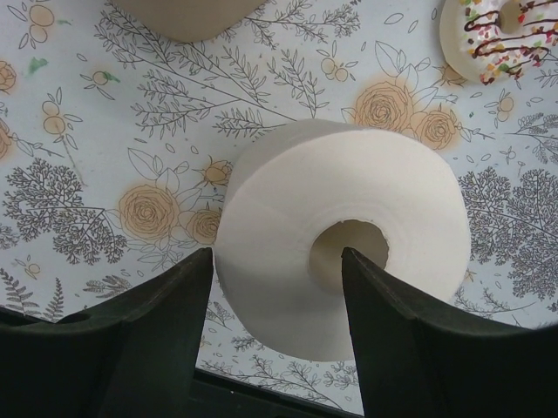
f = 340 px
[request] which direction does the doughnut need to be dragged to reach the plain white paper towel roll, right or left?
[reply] left
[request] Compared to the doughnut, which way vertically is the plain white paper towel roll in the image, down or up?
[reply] down
